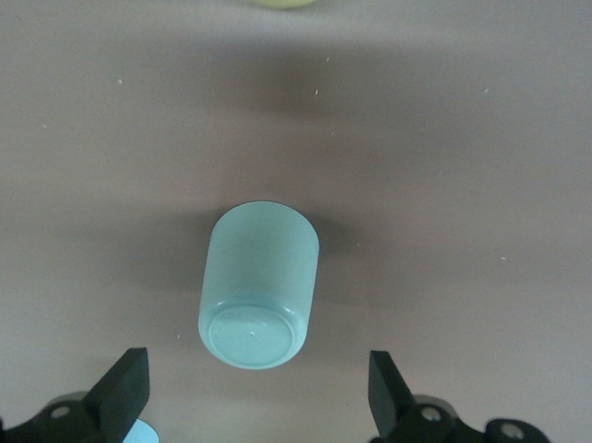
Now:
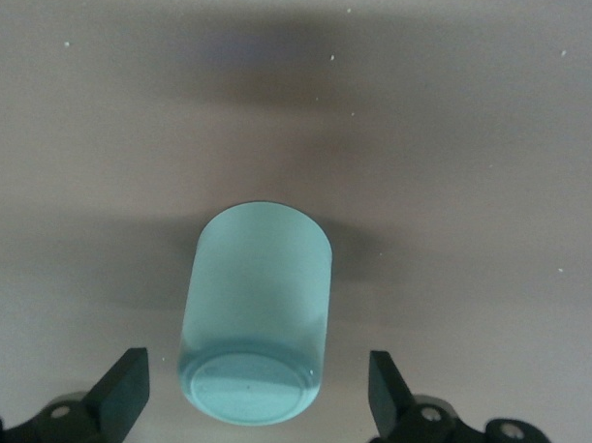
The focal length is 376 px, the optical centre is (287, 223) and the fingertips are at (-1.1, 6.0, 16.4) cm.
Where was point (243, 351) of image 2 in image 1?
[249, 304]
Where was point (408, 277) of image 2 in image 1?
[384, 263]
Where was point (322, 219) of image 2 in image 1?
[312, 215]
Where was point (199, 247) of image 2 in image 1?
[212, 237]
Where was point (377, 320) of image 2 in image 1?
[358, 300]
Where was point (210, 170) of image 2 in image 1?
[222, 176]
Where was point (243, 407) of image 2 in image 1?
[248, 352]
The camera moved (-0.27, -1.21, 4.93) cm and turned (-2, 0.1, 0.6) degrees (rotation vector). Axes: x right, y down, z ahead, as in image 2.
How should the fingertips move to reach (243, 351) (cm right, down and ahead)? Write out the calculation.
In image 1: (249, 304)
Lens distortion: small
With the camera's turn undone = (249, 304) rotated by (2, -0.1, -0.6) degrees = (249, 291)
Disparity in y = 291 − 351 = -60 px
Pixels from centre = 291 − 223 = 68 px
Depth = (focal length × move down − pixels from centre × move ahead) ÷ disparity = (376 × (-1.21) − 68 × 4.93) ÷ (-60) = (-454.96 − 335.24) ÷ (-60) = -790.2 ÷ (-60) = 13.2 cm
Right of the camera = (x − centre x) × depth ÷ focal length = (243 − 287) × 13.2 ÷ 376 = -1.5 cm
Down from the camera = (y − centre y) × depth ÷ focal length = (351 − 223) × 13.2 ÷ 376 = 4.5 cm
From the fingertips = (right, down, depth) − fingertips = (-1.5, 4.5, 13.2) − (-1.1, 6.0, 16.4) = (-0.4, -1.5, -3.2) cm
Between the fingers? maybe
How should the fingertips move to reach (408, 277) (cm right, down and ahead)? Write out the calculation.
In image 1: (384, 263)
Lens distortion: small
With the camera's turn undone = (384, 263) rotated by (2, -0.1, -0.6) degrees = (383, 249)
Disparity in y = 249 − 277 = -28 px
Pixels from centre = 249 − 223 = 26 px
Depth = (focal length × move down − pixels from centre × move ahead) ÷ disparity = (376 × (-1.21) − 26 × 4.93) ÷ (-28) = (-454.96 − 128.18) ÷ (-28) = -583.14 ÷ (-28) = 20.8 cm
Right of the camera = (x − centre x) × depth ÷ focal length = (408 − 287) × 20.8 ÷ 376 = 6.7 cm
Down from the camera = (y − centre y) × depth ÷ focal length = (277 − 223) × 20.8 ÷ 376 = 3.0 cm
From the fingertips = (right, down, depth) − fingertips = (6.7, 3.0, 20.8) − (-1.1, 6.0, 16.4) = (7.8, -3.0, 4.4) cm
Between the fingers? no
